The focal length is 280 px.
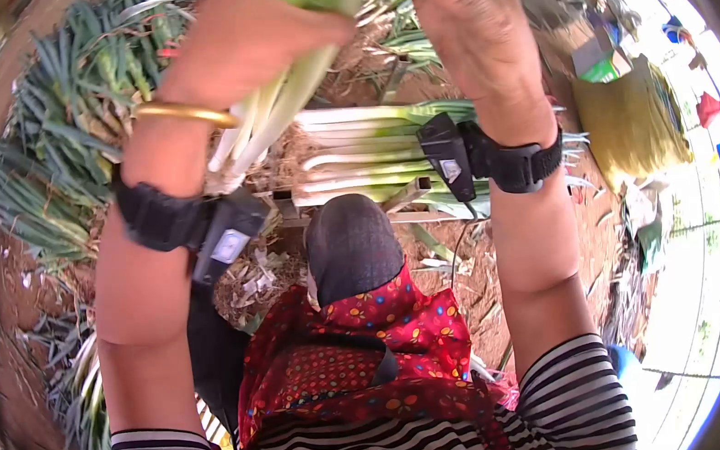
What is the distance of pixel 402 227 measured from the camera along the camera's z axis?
2.972ft

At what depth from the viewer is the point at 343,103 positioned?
3.254 ft

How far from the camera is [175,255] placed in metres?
0.150

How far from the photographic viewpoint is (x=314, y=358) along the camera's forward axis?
1.232ft

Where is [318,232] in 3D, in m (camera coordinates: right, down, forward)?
(-0.062, 0.012, 0.423)

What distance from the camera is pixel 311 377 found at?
331mm

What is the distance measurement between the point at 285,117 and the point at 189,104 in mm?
110

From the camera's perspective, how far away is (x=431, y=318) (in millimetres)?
394

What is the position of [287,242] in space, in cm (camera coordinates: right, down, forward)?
(-22.4, 5.5, 84.6)

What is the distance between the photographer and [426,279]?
0.921 m

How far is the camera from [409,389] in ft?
0.787

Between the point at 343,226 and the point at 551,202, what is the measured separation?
0.278m

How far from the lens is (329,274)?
1.363 feet

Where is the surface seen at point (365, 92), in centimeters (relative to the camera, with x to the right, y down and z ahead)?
(3.0, -49.3, 97.2)

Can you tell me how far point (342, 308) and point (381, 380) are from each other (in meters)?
0.136
